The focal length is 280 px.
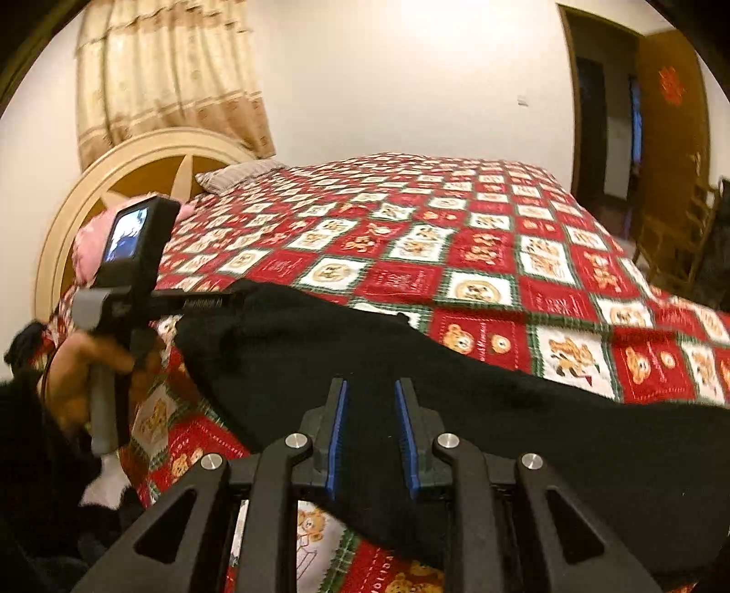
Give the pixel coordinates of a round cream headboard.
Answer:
[137,164]

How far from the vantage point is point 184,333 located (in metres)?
0.284

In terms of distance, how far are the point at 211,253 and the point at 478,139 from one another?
210.3 cm

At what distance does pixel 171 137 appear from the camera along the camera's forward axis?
1.132 metres

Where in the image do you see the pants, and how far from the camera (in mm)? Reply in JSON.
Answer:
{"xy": [502, 411], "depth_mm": 165}

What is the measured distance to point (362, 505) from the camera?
14.2 centimetres

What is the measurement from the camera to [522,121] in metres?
1.543

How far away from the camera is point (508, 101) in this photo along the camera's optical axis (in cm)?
148.6

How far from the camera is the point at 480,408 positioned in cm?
17.1

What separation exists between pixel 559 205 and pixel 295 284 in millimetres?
641

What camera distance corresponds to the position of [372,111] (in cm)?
181.0

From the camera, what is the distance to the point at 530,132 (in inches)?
61.83

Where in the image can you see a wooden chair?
(675, 237)

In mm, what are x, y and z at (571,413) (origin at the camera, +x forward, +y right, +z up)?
(145, 139, -67)

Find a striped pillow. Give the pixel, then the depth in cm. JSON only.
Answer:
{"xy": [237, 176], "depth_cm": 143.5}

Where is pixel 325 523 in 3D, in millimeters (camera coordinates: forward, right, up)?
(142, -28, -135)

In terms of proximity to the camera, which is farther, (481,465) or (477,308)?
(477,308)

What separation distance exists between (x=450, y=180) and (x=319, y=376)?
2.505 feet

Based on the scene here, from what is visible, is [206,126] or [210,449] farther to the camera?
[206,126]

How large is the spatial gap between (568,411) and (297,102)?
2.621 meters
